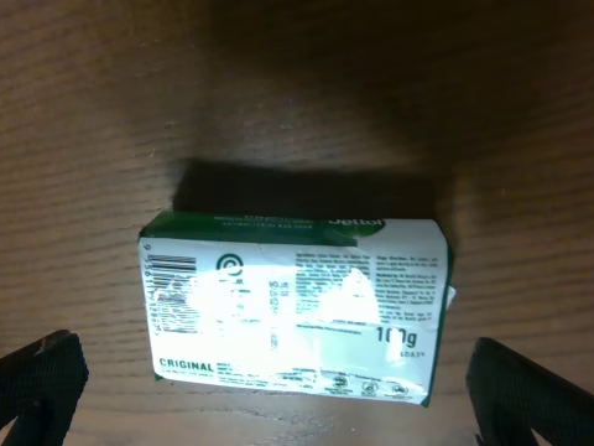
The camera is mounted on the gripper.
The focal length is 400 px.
I need the width of the green packet. 5 cm.
What's the end-to-end length of the green packet? 8 cm.
How far away does the green packet sit from the point where this was shot? 11 cm.
